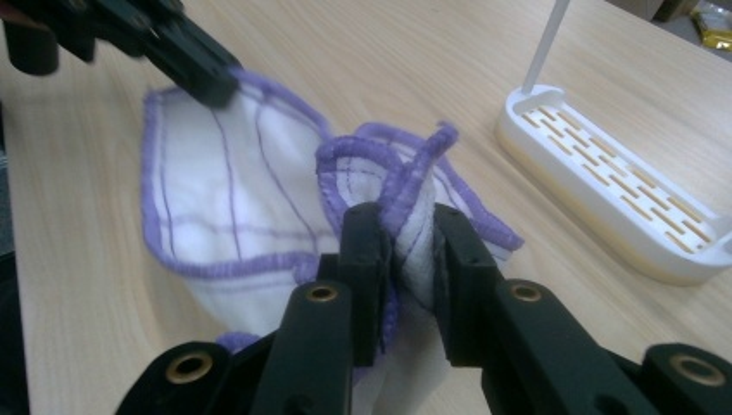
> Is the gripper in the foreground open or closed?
Mostly closed
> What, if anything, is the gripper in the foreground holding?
A white cloth with purple edging
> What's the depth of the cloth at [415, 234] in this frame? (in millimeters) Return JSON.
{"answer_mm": 92}
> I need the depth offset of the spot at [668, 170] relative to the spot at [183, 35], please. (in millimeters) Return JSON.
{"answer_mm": 96}
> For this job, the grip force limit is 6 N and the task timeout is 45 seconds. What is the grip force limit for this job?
The grip force limit is 6 N.
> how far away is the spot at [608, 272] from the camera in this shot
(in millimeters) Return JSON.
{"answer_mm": 218}
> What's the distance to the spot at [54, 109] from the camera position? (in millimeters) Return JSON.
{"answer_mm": 276}
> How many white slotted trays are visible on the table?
There is one white slotted tray on the table.
